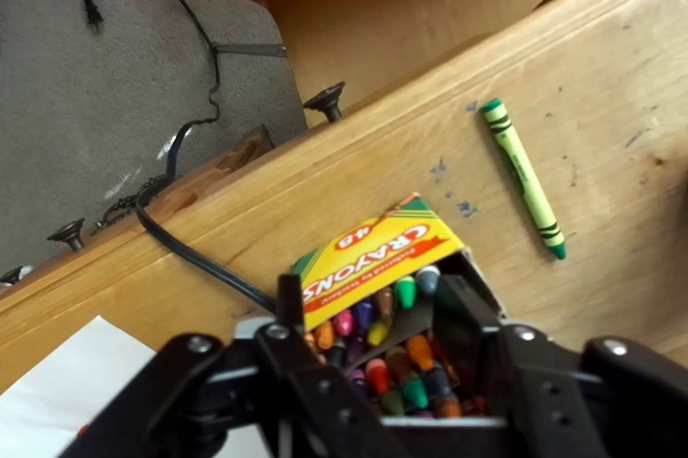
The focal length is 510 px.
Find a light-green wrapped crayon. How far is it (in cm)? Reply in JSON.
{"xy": [525, 180], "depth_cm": 24.6}
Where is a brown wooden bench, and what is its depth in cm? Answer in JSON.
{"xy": [611, 147], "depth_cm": 24.5}
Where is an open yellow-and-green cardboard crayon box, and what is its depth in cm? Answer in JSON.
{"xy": [371, 260], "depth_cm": 21.0}
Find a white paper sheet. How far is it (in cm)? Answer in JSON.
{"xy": [47, 397], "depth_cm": 29.9}
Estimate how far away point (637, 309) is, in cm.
27.2
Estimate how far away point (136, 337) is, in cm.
29.5
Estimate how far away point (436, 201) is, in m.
0.258
